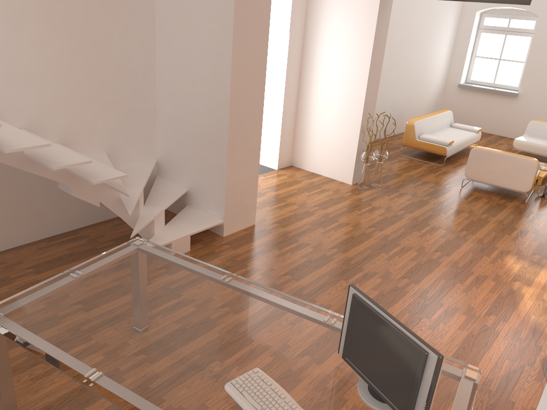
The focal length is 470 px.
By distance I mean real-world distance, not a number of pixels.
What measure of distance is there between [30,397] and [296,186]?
4465mm

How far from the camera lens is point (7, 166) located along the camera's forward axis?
419cm

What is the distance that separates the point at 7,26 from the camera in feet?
12.6

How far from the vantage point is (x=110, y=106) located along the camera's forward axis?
4.78 meters

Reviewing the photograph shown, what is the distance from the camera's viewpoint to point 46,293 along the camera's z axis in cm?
255

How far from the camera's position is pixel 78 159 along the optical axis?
355 centimetres

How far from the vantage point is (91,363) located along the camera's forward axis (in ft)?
6.87

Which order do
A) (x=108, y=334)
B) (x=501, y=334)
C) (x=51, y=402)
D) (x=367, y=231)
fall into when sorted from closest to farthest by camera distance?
(x=108, y=334), (x=51, y=402), (x=501, y=334), (x=367, y=231)

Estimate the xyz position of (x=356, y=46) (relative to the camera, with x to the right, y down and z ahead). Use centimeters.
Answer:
(111, -212, 633)

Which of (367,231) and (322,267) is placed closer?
(322,267)

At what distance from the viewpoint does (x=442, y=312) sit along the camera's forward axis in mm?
4035

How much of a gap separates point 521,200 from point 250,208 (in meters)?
4.18

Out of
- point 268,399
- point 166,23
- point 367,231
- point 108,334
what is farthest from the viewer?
point 367,231

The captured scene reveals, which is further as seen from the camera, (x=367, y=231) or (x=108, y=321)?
(x=367, y=231)

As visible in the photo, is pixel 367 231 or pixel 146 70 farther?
pixel 367 231

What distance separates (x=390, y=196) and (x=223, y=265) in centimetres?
306

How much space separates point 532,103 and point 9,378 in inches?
436

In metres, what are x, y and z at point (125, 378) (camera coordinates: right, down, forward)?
(-0.63, 0.74, 2.03)

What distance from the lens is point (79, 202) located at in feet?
15.9

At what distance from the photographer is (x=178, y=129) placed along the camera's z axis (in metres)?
5.06

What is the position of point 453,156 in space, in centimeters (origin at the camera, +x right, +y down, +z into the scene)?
(338, -92, 891)

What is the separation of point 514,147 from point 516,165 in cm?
379

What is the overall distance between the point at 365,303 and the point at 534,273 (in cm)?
365
